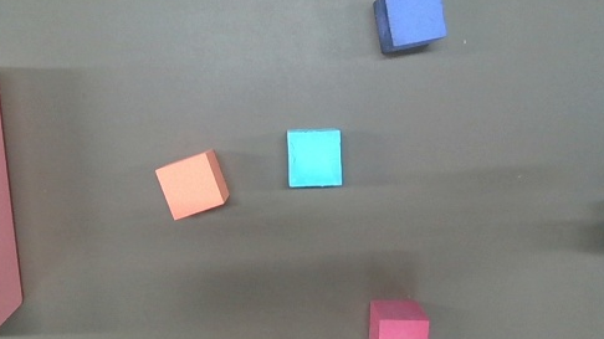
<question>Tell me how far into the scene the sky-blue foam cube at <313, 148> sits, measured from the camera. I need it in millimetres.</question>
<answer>I'd say 528 mm.</answer>
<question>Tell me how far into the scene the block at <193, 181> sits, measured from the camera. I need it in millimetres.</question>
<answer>I'd say 530 mm.</answer>
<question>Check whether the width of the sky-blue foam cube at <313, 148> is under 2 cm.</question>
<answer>no</answer>
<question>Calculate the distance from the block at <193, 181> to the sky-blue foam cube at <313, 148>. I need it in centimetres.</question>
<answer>13.7 cm</answer>
